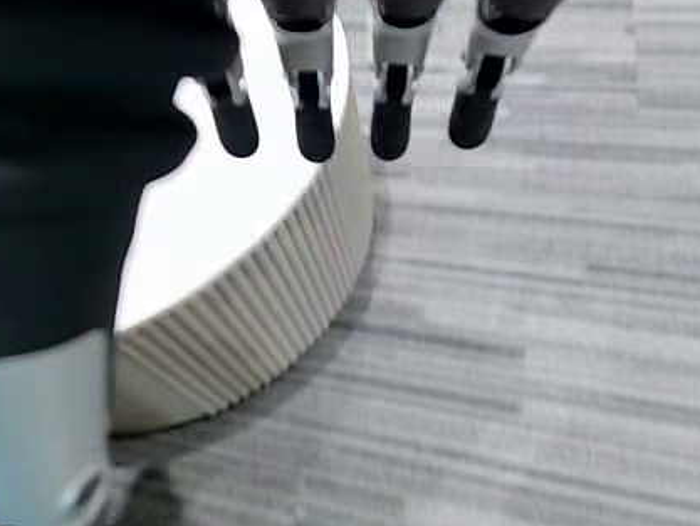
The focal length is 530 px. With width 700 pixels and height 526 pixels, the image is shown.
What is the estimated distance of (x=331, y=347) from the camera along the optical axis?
0.644m

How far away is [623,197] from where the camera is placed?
0.691 m

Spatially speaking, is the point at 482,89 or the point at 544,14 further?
the point at 482,89

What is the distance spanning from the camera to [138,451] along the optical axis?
24.24 inches

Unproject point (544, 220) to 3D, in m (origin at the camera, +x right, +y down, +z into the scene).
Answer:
(0.256, -0.055, 0.690)

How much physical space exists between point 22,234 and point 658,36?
0.996 m

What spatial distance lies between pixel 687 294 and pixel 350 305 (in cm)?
39.5

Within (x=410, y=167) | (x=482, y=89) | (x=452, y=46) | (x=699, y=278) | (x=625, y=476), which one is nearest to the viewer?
(x=482, y=89)

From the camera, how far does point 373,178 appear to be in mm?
766

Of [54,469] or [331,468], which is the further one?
[331,468]

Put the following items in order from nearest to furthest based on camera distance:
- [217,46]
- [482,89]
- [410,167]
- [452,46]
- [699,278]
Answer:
[217,46], [482,89], [699,278], [410,167], [452,46]

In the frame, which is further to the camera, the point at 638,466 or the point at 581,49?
the point at 581,49

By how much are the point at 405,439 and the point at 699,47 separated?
0.746m

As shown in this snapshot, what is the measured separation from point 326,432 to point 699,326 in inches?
17.05

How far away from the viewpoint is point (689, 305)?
1.987 feet

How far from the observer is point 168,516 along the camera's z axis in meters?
0.575

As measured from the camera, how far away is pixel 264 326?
51.6 cm

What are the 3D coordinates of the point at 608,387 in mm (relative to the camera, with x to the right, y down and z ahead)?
(279, 134, 574)

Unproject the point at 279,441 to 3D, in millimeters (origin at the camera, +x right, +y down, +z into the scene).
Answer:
(-78, 197, 596)

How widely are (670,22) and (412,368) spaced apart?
71.5cm

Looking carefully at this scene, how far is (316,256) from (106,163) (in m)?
0.459

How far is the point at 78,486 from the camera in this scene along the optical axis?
0.398 feet

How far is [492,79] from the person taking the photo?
0.124 meters
